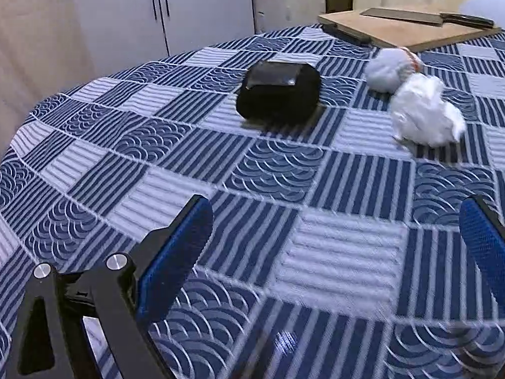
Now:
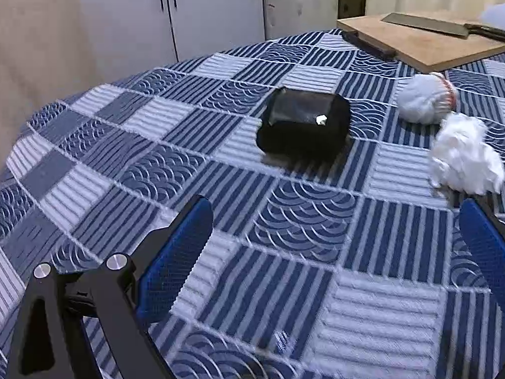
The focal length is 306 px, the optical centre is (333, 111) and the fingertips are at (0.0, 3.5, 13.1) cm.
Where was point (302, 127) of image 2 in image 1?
[275, 89]
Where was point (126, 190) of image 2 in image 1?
[119, 155]
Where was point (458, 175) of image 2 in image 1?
[417, 124]
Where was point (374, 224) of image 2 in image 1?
[340, 172]
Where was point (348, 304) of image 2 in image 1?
[311, 236]
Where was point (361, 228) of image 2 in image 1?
[327, 174]
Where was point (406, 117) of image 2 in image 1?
[375, 87]
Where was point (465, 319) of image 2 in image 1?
[428, 254]
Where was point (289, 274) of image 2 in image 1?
[258, 212]
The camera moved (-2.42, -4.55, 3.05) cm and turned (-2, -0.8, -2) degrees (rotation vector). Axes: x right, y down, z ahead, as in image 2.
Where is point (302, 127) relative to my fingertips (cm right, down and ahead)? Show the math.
In image 1: (275, 89)
Lens distortion: small
With the camera's turn undone = (275, 89) rotated by (2, 0.8, 2) degrees = (280, 76)
Disparity in y = 76 - 127 = -51 px
Pixels from centre = 76 - 111 = -35 px
Depth = (focal length * move down - pixels from centre * move ahead) / disparity = (306 * (-4.55) - (-35) * 3.05) / (-51) = (-1392.3 - (-106.75)) / (-51) = -1285.55 / (-51) = 25.2 cm
Right of the camera = (x - centre x) * depth / focal length = (302 - 333) * 25.2 / 306 = -2.6 cm
Down from the camera = (y - centre y) * depth / focal length = (127 - 111) * 25.2 / 306 = 1.3 cm
Offset = (right, down, depth) - fingertips = (-2.6, 1.3, 25.2) - (0.0, 3.5, 13.1) = (-2.6, -2.2, 12.1) cm
Would the fingertips close on that exact spot? no
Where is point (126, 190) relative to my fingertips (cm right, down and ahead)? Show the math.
In image 1: (119, 155)
Lens distortion: too large to triangulate
Depth by eye ≈ 23.0 cm
Right of the camera ≈ -19.3 cm
Down from the camera ≈ 7.3 cm
Offset = (right, down, depth) - fingertips = (-19.3, 7.3, 23.0) - (0.0, 3.5, 13.1) = (-19.3, 3.8, 9.9) cm
Would the fingertips close on that exact spot? no
